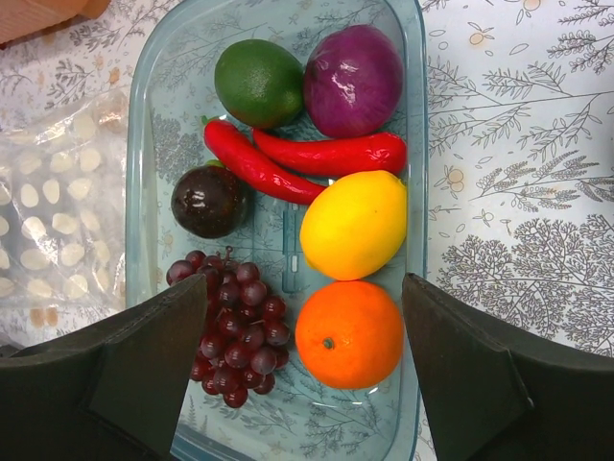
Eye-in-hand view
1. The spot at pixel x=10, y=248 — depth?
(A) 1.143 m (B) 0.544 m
B
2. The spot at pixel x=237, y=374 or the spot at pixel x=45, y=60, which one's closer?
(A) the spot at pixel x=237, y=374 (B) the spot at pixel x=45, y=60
A
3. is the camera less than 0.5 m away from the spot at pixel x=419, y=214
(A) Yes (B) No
A
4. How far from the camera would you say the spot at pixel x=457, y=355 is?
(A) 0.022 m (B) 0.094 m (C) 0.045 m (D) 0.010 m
B
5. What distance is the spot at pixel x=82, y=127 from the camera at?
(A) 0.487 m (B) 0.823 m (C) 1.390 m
A
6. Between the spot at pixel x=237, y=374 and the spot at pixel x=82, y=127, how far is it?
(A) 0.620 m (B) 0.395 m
B
